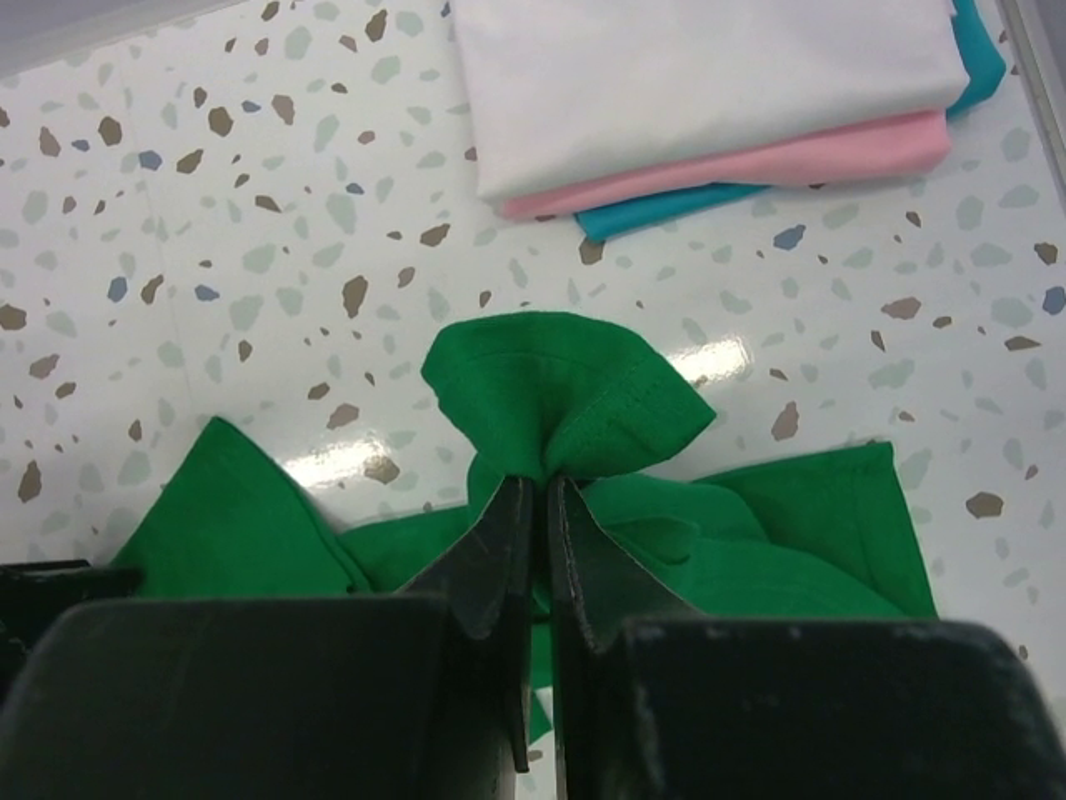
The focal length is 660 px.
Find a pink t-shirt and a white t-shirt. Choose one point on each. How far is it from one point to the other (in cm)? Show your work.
Pink t-shirt: pixel (800, 162), depth ≈ 33.1 cm
White t-shirt: pixel (700, 75), depth ≈ 30.7 cm
Offset in the image plane ≈ 6.5 cm
Depth offset = 33.1 − 30.7 = 2.4 cm
Straight-line distance = √(offset in the image plane² + depth offset²) = √(6.5² + 2.4²) = 6.9 cm
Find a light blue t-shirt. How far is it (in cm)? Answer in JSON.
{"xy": [658, 210], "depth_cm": 36.0}
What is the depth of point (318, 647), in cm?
3.2
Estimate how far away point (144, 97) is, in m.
0.40
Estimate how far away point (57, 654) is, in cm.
3.3
